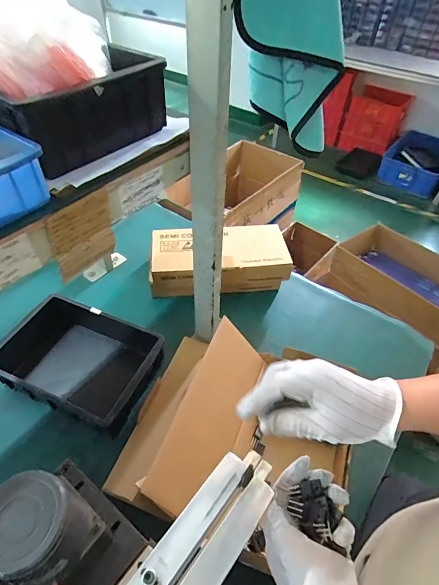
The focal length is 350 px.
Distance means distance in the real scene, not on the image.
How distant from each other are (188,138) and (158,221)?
2.041 feet

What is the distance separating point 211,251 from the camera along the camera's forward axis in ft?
1.99

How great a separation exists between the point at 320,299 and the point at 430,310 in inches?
16.26

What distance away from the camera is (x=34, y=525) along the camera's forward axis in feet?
0.96

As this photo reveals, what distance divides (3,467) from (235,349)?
452mm

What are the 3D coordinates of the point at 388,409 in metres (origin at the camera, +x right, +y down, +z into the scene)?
(0.158, 0.110, 0.327)

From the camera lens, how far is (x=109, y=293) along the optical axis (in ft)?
2.97

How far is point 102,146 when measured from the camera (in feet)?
1.37

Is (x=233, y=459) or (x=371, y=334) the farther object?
(x=371, y=334)

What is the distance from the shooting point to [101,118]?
409mm

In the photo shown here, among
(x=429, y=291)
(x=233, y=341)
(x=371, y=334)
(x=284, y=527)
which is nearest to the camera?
(x=284, y=527)

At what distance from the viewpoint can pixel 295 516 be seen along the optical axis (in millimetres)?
368

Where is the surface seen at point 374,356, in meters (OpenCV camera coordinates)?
(0.374, 0.154, 0.842)

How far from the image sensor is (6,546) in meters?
0.28

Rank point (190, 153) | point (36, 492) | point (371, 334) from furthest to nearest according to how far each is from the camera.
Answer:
1. point (371, 334)
2. point (190, 153)
3. point (36, 492)

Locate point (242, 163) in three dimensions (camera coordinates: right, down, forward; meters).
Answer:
(0.121, -0.669, 1.815)

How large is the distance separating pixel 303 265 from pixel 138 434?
1406 millimetres

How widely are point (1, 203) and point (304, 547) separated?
43.7 cm

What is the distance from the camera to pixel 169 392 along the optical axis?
2.240 ft

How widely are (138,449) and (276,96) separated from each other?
58.0 centimetres

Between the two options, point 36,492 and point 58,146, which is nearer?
point 36,492

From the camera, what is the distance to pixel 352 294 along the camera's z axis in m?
1.34

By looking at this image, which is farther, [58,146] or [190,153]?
[190,153]
